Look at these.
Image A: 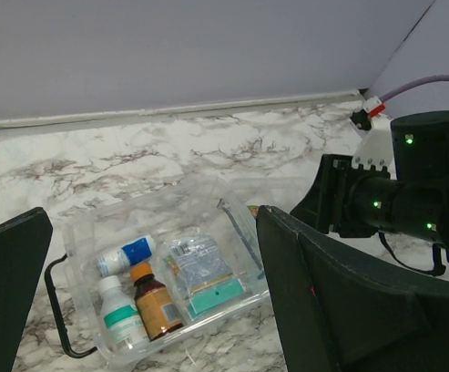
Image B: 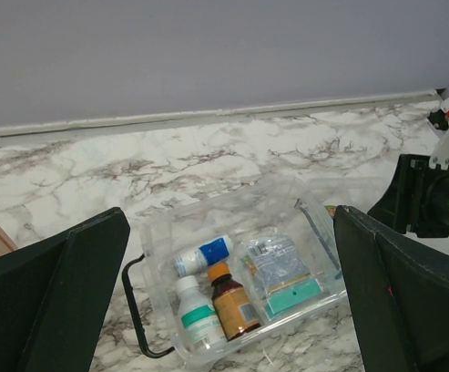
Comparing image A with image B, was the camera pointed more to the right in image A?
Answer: yes
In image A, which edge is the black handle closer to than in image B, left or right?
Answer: left
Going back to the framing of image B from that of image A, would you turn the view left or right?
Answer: left
